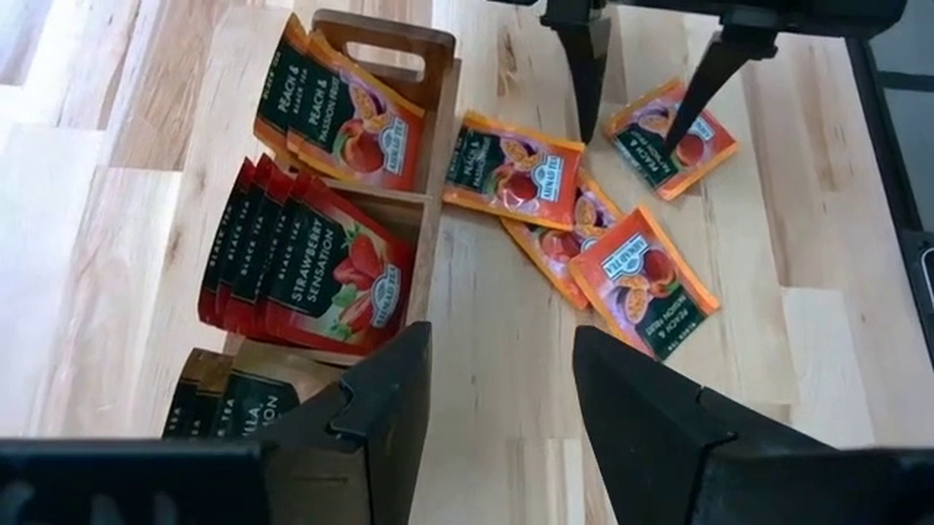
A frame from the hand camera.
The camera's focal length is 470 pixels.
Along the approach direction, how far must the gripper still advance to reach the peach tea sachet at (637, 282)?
Still 15.2 cm.
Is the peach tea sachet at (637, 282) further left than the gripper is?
Nope
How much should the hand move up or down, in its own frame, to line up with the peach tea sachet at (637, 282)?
Go 4.4 cm down.
